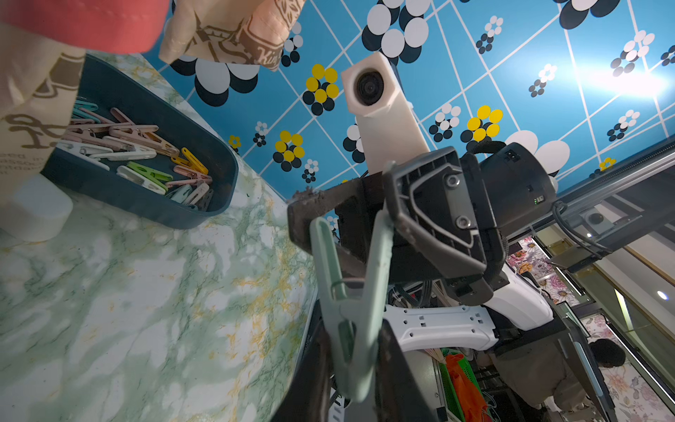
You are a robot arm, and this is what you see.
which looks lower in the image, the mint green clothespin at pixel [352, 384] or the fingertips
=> The mint green clothespin at pixel [352, 384]
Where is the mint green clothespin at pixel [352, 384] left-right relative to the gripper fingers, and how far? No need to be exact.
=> Right: 1 millimetre
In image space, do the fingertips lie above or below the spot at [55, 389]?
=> Above
